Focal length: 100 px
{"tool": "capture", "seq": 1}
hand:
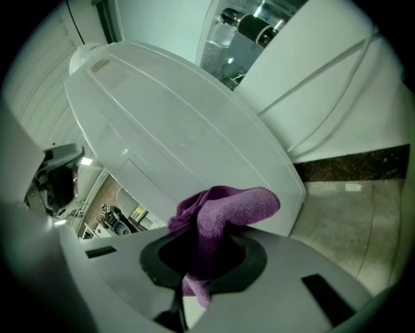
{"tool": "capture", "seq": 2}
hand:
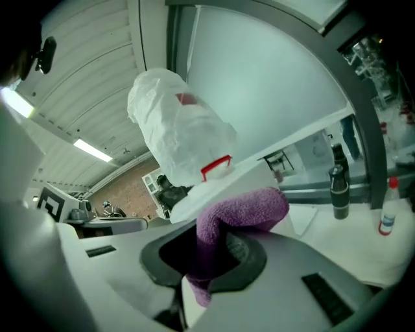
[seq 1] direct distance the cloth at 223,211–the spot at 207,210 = 15 mm
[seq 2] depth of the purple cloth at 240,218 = 77 mm
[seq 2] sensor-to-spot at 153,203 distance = 2891 mm
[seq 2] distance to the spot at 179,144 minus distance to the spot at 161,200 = -848 mm
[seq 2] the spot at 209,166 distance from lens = 246 mm
